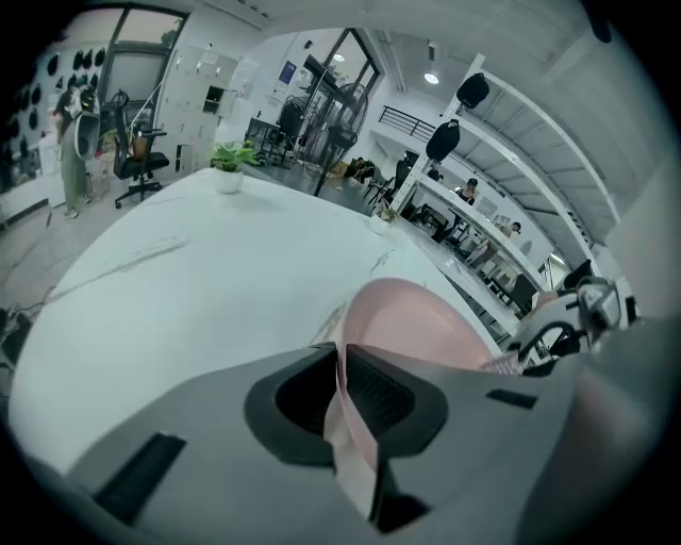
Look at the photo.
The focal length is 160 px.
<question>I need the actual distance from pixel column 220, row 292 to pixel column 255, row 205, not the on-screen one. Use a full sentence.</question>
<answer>The distance from pixel column 220, row 292 to pixel column 255, row 205 is 20.1cm.</answer>
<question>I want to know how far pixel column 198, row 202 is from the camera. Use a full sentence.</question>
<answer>Pixel column 198, row 202 is at a depth of 19.8cm.</answer>
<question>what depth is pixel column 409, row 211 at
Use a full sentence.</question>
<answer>Along the camera's viewing axis, pixel column 409, row 211 is 193.5cm out.</answer>
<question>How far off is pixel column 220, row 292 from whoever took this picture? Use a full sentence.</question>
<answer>The camera is separated from pixel column 220, row 292 by 12.5cm.</answer>
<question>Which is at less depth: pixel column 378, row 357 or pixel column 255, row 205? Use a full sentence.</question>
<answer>In the comparison between pixel column 378, row 357 and pixel column 255, row 205, the closer to the camera is pixel column 378, row 357.</answer>
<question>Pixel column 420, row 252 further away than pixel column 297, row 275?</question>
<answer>Yep</answer>
